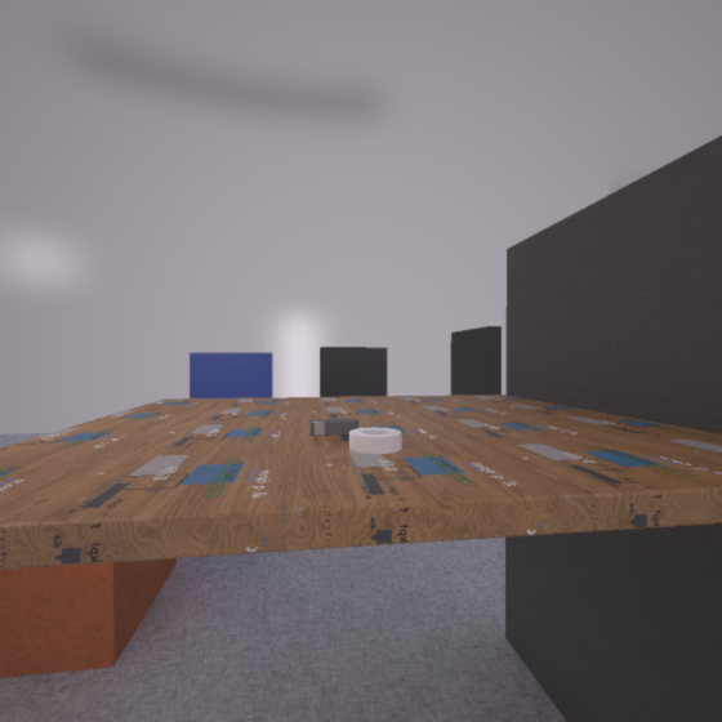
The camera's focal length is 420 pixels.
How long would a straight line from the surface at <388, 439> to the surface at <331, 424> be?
13 centimeters

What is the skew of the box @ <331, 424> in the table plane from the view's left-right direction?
6°

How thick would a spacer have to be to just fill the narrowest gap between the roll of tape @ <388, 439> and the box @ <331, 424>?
5 centimeters

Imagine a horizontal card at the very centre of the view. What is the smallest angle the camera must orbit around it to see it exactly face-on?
90°

